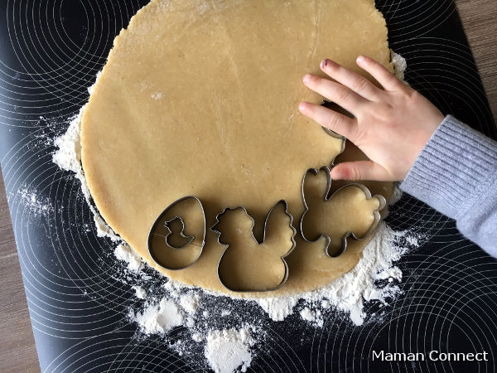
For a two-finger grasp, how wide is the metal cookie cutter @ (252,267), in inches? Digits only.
2.6
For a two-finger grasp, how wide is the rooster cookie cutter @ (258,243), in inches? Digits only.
2.6
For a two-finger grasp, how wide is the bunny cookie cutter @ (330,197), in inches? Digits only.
2.6
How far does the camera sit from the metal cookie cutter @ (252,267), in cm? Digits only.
50.4
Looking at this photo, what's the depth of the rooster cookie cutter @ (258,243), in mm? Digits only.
503
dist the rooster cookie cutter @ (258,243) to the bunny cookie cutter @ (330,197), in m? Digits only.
0.066
